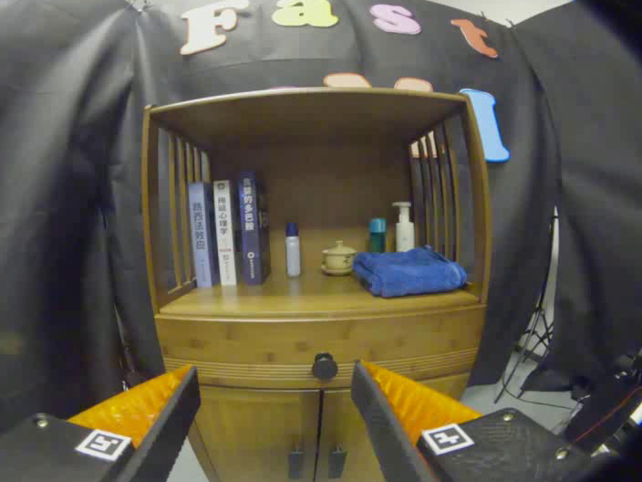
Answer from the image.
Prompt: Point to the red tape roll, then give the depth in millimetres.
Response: I don't see any red tape roll in this image.

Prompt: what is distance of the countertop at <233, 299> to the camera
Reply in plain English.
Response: Relative to the camera, the countertop at <233, 299> sits at a depth of 497 millimeters.

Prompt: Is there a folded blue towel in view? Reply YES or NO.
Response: YES

